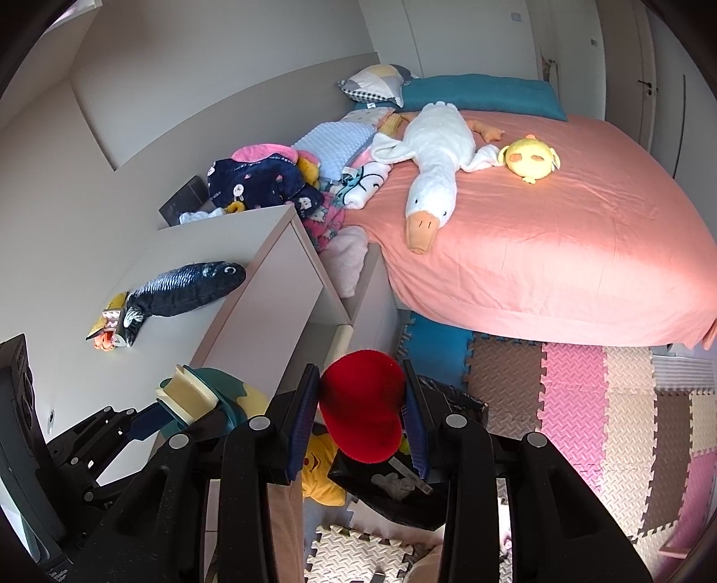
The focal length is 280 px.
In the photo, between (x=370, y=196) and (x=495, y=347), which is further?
(x=495, y=347)

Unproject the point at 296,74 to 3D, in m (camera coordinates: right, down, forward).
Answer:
(-0.302, -1.115, 0.987)

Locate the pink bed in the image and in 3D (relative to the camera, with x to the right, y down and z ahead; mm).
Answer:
(560,233), at (553, -186, 586)

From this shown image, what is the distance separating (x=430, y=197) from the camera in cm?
66.0

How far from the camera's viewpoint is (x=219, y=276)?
10.63 inches

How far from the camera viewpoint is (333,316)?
1.980 ft

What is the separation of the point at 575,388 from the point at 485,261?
59.3 centimetres

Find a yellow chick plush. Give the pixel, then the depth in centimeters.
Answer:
(531,159), 69.5 centimeters

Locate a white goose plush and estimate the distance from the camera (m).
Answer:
(434, 170), 0.712 m

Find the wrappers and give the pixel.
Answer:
(107, 327)

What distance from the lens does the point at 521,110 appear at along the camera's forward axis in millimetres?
1157

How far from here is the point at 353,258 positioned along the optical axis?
714mm

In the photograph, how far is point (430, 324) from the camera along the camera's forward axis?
1068 millimetres

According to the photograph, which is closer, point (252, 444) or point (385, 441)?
point (252, 444)

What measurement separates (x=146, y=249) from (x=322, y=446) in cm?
79.1

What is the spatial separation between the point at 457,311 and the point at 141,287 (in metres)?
0.857

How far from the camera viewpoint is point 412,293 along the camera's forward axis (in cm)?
87.4

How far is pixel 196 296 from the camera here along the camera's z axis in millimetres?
266

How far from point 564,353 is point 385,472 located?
0.764 metres

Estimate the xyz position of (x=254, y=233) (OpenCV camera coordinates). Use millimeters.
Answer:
(-152, -99, 374)

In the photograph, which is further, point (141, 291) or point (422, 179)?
point (422, 179)
